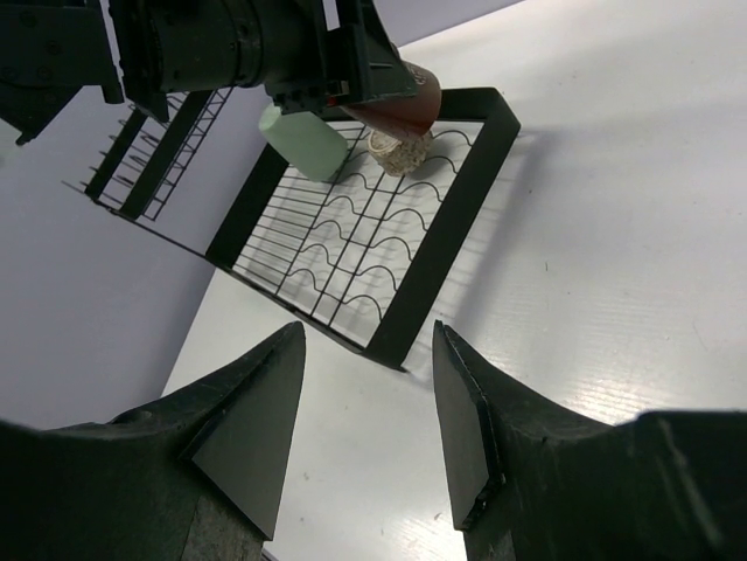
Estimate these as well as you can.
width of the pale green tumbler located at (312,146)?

2.8 in

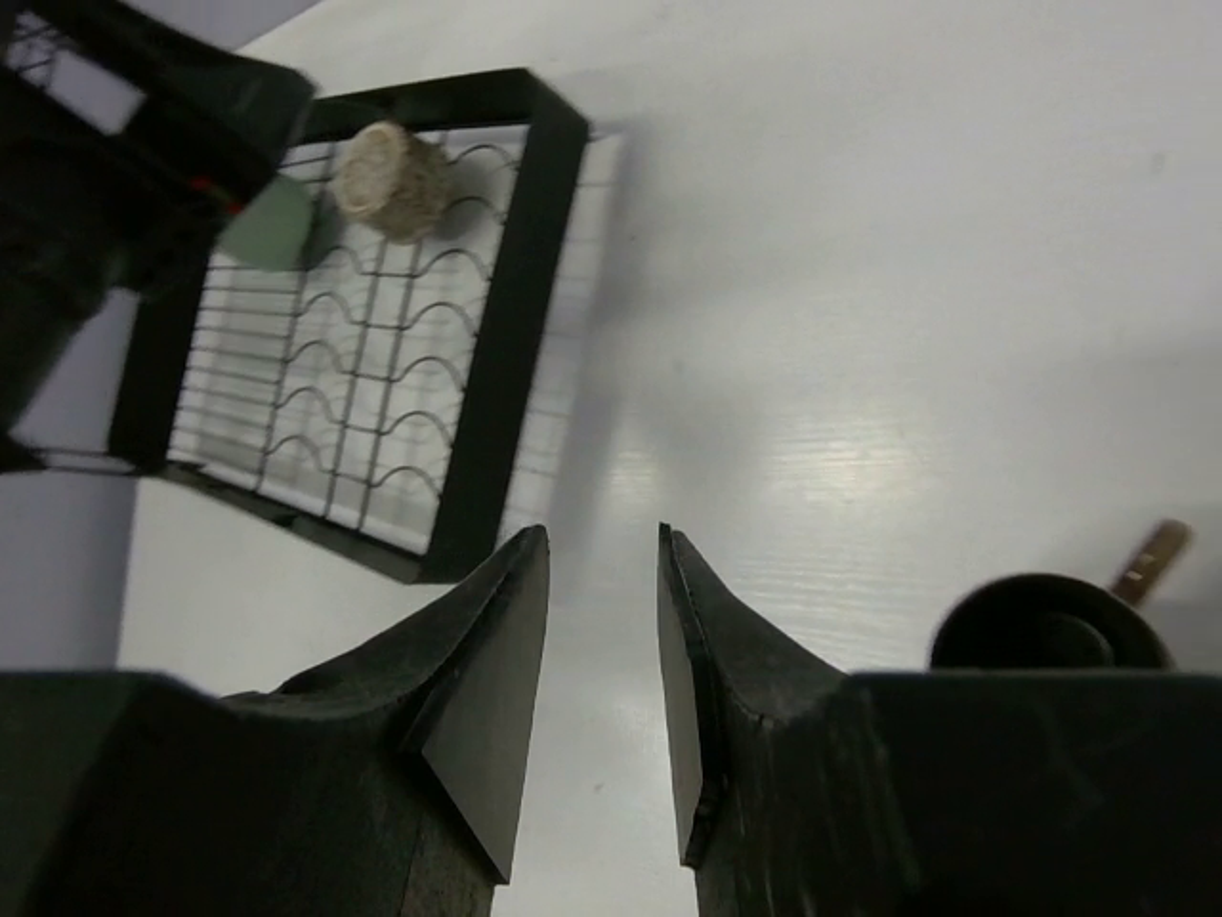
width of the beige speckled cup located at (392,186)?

3.0 in

